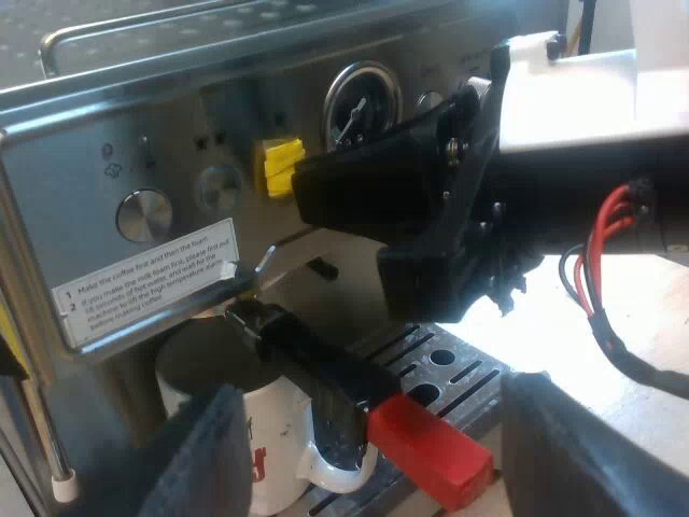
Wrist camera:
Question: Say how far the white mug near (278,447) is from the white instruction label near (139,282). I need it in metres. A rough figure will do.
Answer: 0.15 m

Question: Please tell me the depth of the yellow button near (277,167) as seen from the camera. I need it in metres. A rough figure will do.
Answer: 0.26 m

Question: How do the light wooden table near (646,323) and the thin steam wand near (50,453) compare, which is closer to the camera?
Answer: The thin steam wand

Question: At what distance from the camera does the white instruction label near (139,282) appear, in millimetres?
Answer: 235 mm

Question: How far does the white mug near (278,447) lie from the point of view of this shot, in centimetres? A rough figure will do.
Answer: 35 cm

